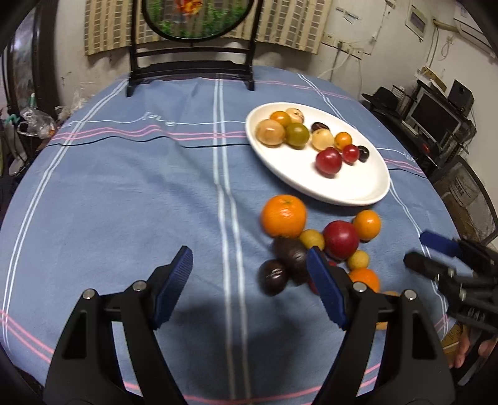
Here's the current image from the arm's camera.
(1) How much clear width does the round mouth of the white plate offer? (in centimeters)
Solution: 24.4
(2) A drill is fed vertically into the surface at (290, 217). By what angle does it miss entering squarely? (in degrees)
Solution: 26
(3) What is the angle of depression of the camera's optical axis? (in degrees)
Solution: 51
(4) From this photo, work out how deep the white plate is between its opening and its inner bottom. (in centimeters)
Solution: 2.9
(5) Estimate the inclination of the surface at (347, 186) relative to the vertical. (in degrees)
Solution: 88
